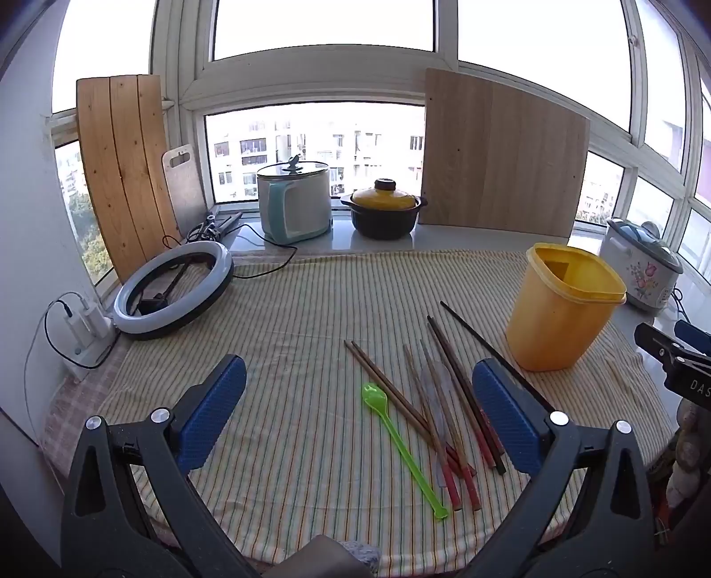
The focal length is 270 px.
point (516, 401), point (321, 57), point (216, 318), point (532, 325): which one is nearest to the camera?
point (516, 401)

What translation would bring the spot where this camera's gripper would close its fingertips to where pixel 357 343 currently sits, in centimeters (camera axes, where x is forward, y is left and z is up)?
(22.0, -0.2, -4.6)

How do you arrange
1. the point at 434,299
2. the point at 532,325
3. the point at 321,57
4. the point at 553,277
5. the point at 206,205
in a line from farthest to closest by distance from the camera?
the point at 206,205
the point at 321,57
the point at 434,299
the point at 532,325
the point at 553,277

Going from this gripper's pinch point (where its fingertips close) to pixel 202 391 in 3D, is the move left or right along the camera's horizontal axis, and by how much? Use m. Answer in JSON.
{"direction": "left", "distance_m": 0.050}

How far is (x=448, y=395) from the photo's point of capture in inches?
11.13

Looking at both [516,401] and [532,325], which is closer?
[516,401]

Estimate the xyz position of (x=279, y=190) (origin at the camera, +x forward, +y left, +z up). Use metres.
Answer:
(0.494, 0.147, 0.173)

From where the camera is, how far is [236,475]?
0.642ft

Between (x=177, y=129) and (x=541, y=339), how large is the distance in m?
0.896

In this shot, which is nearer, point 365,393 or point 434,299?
point 365,393

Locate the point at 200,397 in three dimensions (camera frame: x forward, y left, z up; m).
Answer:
(0.072, 0.050, -0.037)

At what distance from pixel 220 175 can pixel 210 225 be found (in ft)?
0.601

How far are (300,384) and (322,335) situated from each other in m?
0.082

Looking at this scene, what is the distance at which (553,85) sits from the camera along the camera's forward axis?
1.778 ft

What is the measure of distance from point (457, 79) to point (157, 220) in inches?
30.86

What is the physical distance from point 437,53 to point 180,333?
80.9 cm

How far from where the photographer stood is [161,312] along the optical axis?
315mm

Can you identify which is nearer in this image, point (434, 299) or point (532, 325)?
point (532, 325)

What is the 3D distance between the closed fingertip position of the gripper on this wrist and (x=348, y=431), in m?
0.166

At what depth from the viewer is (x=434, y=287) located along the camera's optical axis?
0.456 meters

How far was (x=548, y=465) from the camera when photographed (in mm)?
44

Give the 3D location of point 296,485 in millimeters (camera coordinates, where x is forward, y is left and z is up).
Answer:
(196, 55, -187)

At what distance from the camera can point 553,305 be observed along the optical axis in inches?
9.48

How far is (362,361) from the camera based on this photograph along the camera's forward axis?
32.3cm

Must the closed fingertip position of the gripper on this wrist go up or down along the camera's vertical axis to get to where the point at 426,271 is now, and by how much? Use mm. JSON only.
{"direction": "up", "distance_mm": 52}

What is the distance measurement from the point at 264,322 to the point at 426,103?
0.591 meters

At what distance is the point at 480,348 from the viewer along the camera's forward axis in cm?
34.1
